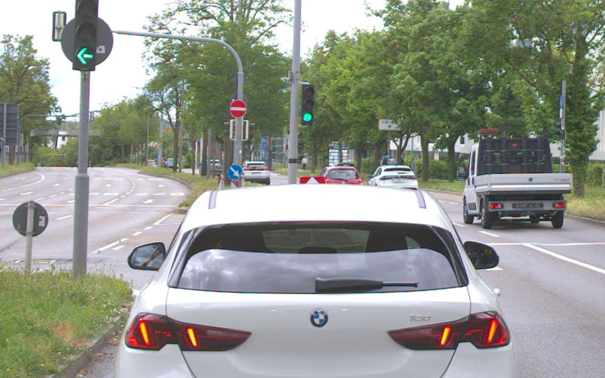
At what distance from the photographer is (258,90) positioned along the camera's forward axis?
200ft

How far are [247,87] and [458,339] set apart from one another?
54.9 meters

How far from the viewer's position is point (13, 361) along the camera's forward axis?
1105cm

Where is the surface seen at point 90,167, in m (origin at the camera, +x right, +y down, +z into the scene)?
(-2.40, -0.24, 19.02)

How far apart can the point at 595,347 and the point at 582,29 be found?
45.1 metres

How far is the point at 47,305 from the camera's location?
14.9m

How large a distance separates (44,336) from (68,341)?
0.19 m

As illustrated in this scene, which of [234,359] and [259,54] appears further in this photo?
[259,54]

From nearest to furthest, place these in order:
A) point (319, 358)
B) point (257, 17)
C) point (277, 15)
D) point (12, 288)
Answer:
point (319, 358) < point (12, 288) < point (257, 17) < point (277, 15)

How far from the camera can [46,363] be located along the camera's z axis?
11.3m

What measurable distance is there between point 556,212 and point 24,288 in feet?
81.3

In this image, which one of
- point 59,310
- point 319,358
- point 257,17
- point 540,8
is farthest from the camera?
point 257,17

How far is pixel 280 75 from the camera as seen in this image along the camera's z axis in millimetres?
61803

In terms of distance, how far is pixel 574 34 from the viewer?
197 feet

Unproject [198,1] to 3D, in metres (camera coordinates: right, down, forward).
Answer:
(-4.68, -8.40, 75.56)

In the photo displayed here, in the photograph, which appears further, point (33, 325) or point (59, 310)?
point (59, 310)

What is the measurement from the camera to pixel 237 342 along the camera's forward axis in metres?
6.57

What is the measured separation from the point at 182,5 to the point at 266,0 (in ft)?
14.8

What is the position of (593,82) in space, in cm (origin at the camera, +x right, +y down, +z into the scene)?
(1062, -388, 6073)

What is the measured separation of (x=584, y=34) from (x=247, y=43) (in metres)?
12.5

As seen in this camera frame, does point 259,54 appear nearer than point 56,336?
No

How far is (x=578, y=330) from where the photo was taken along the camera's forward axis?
1630cm

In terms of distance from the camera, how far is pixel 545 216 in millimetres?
40151
